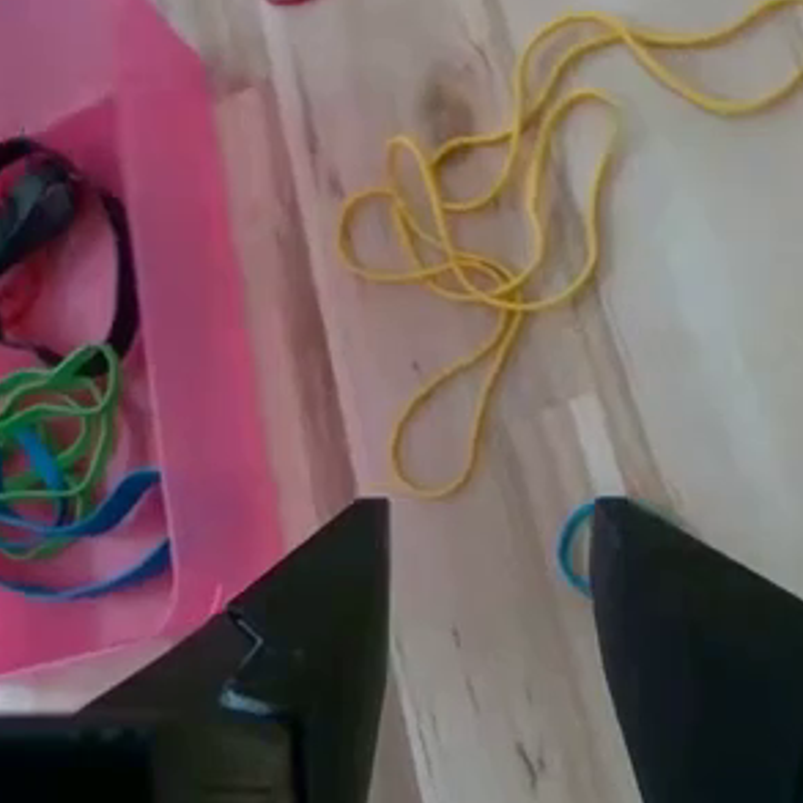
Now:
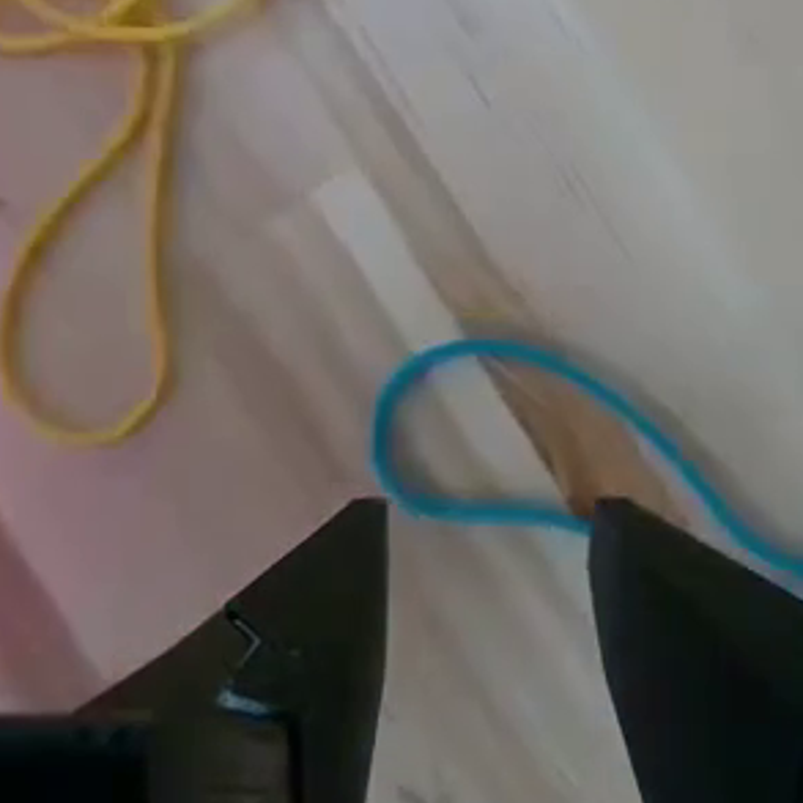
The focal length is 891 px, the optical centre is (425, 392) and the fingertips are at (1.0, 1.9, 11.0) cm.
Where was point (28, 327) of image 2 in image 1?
[410, 433]
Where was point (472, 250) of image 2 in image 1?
[645, 451]
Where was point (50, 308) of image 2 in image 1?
[423, 426]
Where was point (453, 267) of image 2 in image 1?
[632, 457]
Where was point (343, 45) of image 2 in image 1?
[606, 331]
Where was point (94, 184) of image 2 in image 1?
[463, 370]
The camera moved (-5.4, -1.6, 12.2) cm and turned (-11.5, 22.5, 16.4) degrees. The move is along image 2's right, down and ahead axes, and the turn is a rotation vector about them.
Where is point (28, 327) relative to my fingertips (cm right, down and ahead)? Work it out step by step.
In image 1: (410, 433)
Lens distortion: small, but the parallax is too slight for a reliable depth
Estimated depth: about 15.7 cm
Right of the camera = (x - centre x) * depth / focal length = (28 - 425) * 15.7 / 891 = -7.0 cm
Down from the camera = (y - centre y) * depth / focal length = (327 - 392) * 15.7 / 891 = -1.1 cm
Offset = (right, down, depth) - fingertips = (-7.0, -1.1, 15.7) - (1.0, 1.9, 11.0) = (-8.0, -3.0, 4.7) cm
If I closed now, would that point be between the fingertips? no
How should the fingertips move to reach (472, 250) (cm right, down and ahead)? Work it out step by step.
In image 1: (645, 451)
Lens distortion: small
Corrected for the turn = (645, 451) rotated by (11.5, -22.5, -16.4) degrees = (275, 258)
Shift in x = 275 - 472 = -197 px
Pixels from centre = 275 - 425 = -150 px
Depth = (focal length * move right - pixels from centre * move ahead) / shift = (891 * (-5.4) - (-150) * 12.2) / (-197) = (-4811.4 - (-1830)) / (-197) = -2981.4 / (-197) = 15.1 cm
Right of the camera = (x - centre x) * depth / focal length = (472 - 425) * 15.1 / 891 = 0.8 cm
Down from the camera = (y - centre y) * depth / focal length = (250 - 392) * 15.1 / 891 = -2.4 cm
Offset = (right, down, depth) - fingertips = (0.8, -2.4, 15.1) - (1.0, 1.9, 11.0) = (-0.2, -4.3, 4.1) cm
If I closed now, would that point be between the fingertips? no
